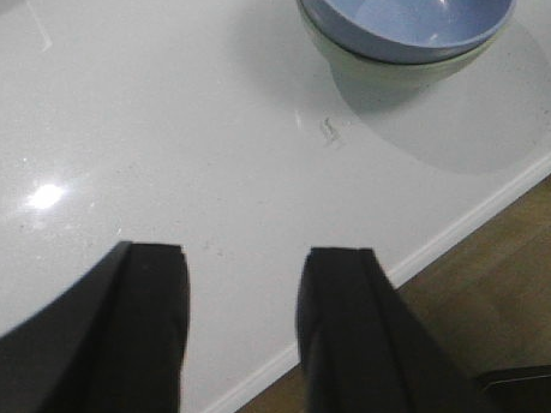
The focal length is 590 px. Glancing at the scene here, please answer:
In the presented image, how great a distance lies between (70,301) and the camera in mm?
90

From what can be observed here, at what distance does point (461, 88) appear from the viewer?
0.391m

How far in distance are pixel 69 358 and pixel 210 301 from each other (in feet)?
0.884

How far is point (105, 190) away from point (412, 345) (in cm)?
31.0

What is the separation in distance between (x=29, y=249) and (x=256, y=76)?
18.4cm

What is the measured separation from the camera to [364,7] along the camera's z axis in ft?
1.287

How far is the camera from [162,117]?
389 mm

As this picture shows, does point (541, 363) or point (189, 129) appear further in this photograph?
point (541, 363)

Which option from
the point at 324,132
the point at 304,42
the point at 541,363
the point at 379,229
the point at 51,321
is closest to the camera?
the point at 51,321

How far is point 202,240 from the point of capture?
14.04 inches

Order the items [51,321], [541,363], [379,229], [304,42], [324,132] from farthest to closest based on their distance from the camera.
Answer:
[541,363] → [304,42] → [324,132] → [379,229] → [51,321]

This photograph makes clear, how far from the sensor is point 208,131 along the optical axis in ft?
1.261

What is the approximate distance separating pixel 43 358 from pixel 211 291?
27.1 centimetres

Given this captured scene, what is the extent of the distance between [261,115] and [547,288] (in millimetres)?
939

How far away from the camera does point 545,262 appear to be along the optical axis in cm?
116.4

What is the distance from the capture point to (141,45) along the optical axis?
0.412 meters

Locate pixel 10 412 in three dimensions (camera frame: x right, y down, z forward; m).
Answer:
(-0.029, 0.022, 0.065)

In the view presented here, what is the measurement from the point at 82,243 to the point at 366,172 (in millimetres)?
180

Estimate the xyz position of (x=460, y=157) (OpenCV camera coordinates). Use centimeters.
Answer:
(11.5, -3.1, 37.2)

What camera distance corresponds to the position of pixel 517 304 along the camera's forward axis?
3.728 ft

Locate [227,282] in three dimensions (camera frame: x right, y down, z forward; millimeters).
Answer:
(-28, 44, 347)

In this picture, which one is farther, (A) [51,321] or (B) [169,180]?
(B) [169,180]

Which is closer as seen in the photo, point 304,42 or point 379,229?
point 379,229
